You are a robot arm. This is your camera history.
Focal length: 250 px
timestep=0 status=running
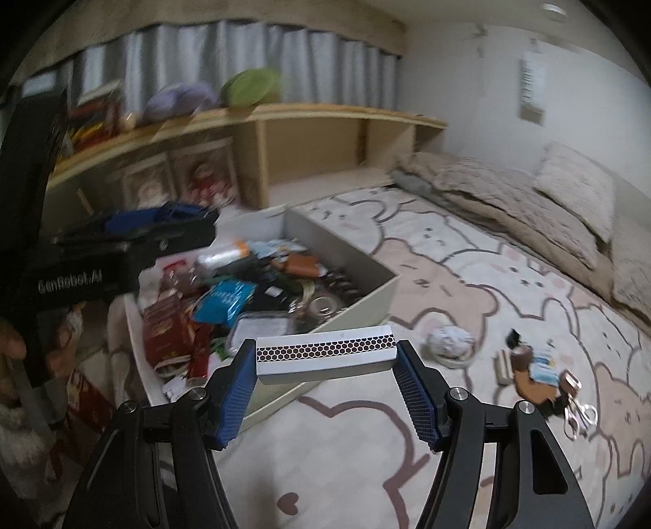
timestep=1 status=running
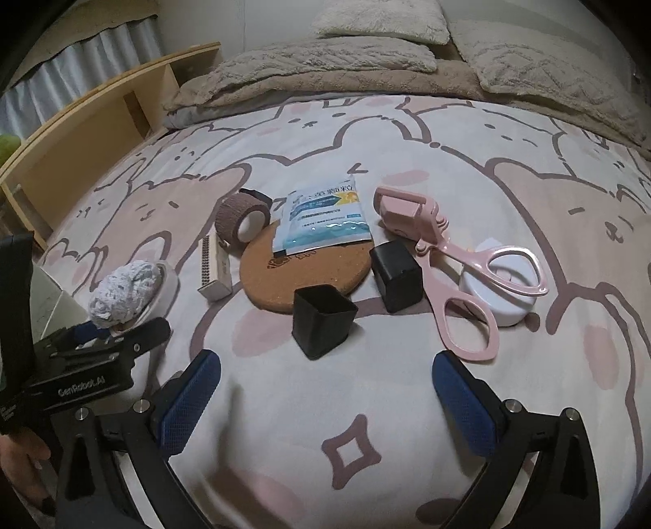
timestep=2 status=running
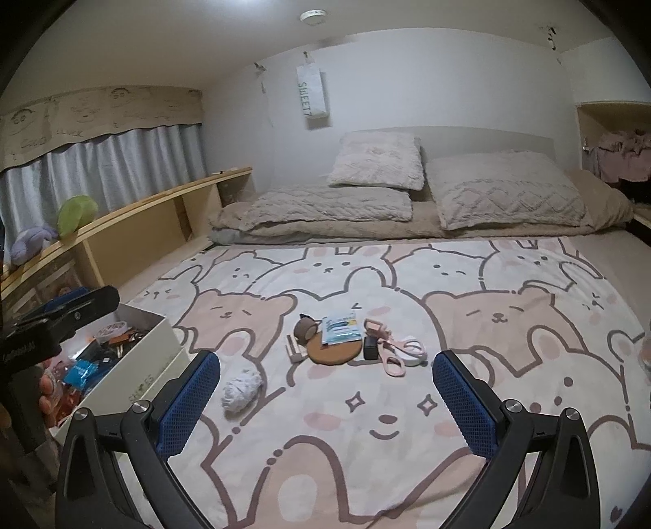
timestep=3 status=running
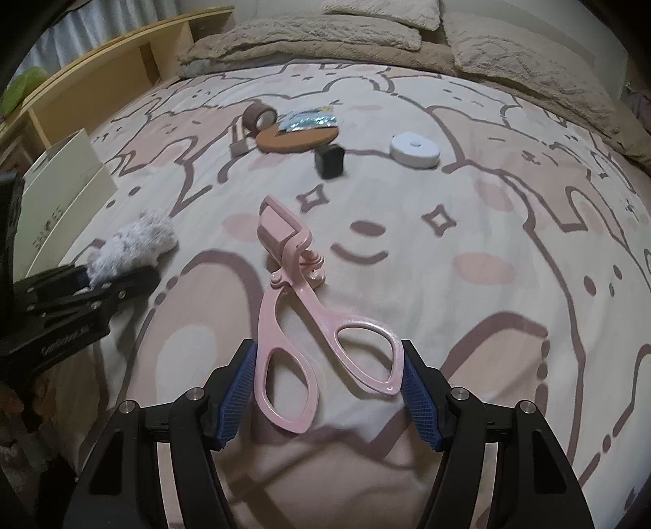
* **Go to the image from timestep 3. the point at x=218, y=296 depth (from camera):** 6 in.
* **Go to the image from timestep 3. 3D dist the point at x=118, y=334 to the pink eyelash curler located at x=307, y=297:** 6 in.
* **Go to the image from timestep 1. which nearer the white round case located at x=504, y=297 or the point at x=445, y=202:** The white round case located at x=504, y=297.
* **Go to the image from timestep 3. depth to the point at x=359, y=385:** 5 in.
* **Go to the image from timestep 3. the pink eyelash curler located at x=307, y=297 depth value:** 5 in.
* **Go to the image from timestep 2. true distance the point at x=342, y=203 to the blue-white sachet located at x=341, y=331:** 23 in.
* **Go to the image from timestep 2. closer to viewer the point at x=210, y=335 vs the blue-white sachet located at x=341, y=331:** The blue-white sachet located at x=341, y=331.
